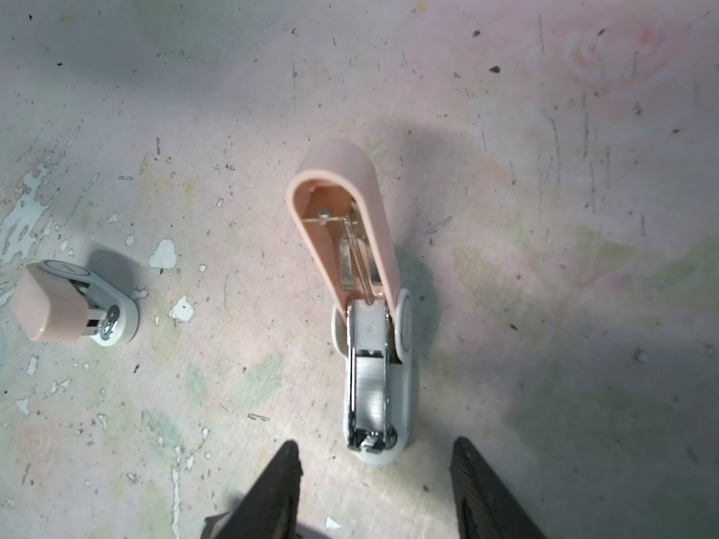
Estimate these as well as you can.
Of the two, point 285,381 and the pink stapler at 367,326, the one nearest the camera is the pink stapler at 367,326.
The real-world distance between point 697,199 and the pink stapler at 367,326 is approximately 13 cm.
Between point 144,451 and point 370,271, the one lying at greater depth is point 144,451.
